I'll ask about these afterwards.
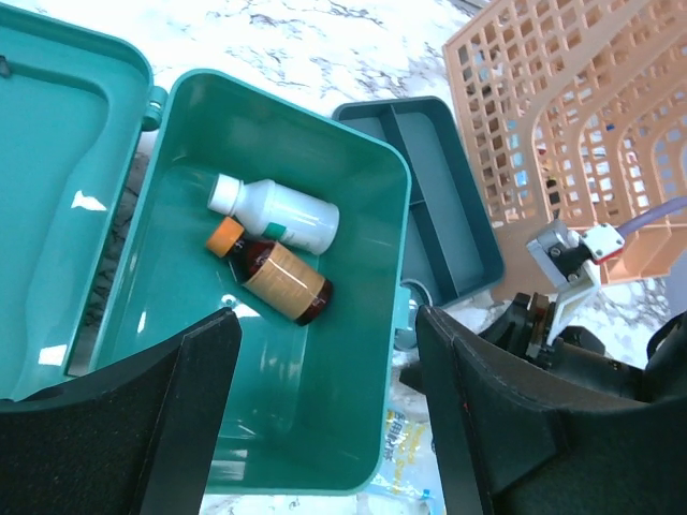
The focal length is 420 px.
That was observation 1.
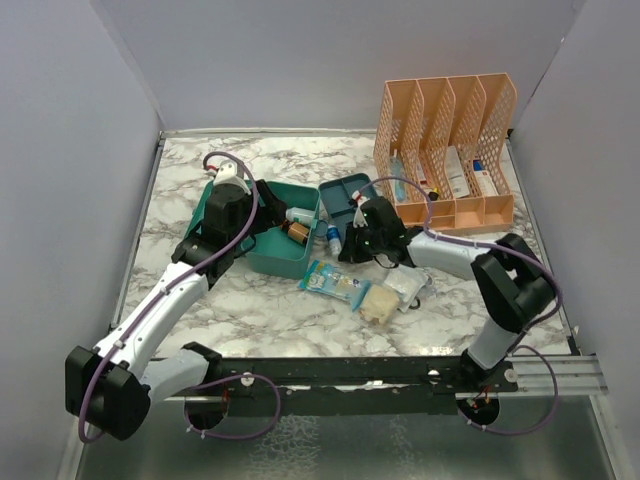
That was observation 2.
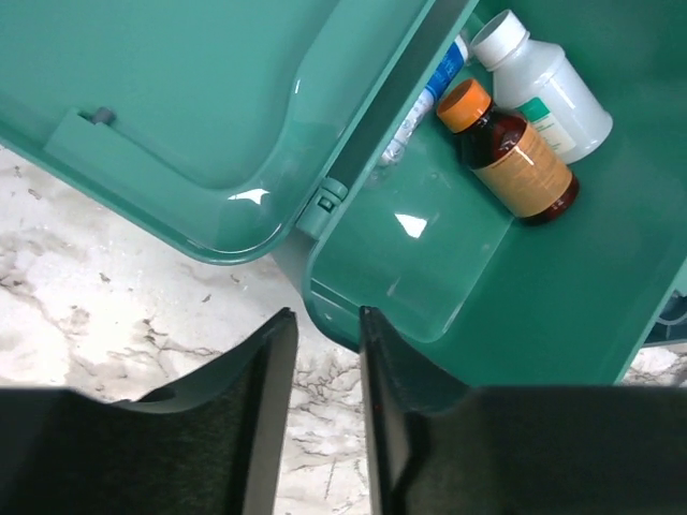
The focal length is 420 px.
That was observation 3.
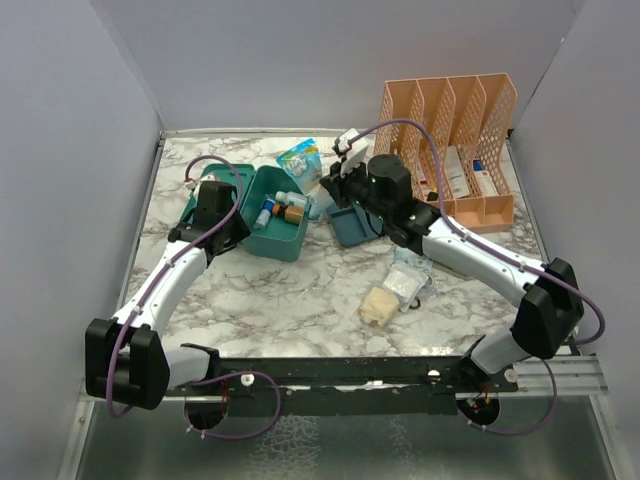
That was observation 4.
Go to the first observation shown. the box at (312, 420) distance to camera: 31.5 cm
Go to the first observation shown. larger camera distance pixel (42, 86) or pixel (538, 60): pixel (538, 60)
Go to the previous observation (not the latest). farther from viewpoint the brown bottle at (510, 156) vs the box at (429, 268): the box
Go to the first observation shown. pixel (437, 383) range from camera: 12.1 cm
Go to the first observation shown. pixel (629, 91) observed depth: 48.9 cm
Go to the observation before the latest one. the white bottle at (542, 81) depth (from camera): 24.5 cm
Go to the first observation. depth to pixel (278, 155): 30.6 cm
